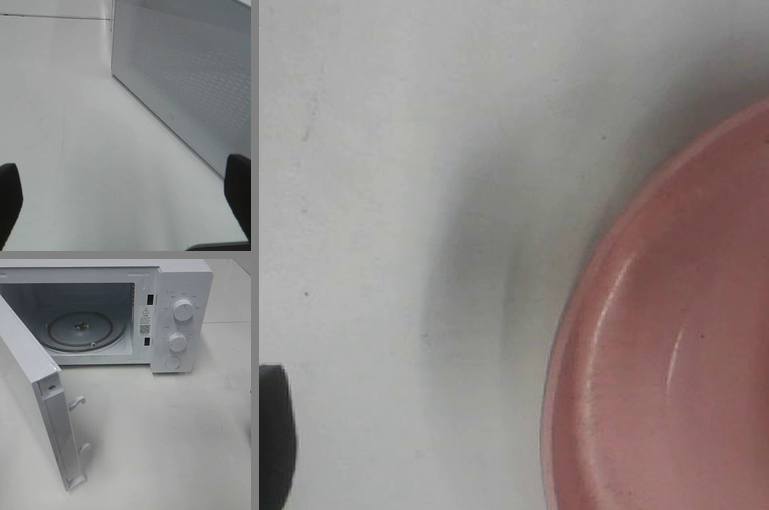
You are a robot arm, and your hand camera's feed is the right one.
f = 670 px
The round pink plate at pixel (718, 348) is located 11.5 cm from the end effector's fingertips.
